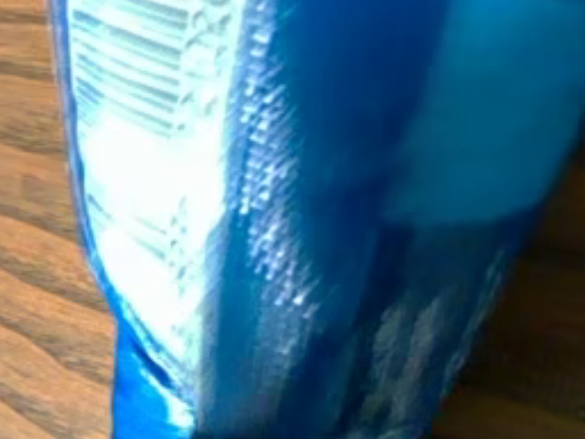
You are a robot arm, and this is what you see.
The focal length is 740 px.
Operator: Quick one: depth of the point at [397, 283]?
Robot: Its depth is about 67 mm.
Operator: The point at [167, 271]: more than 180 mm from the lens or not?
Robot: No
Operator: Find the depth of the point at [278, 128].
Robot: 62 mm, roughly.
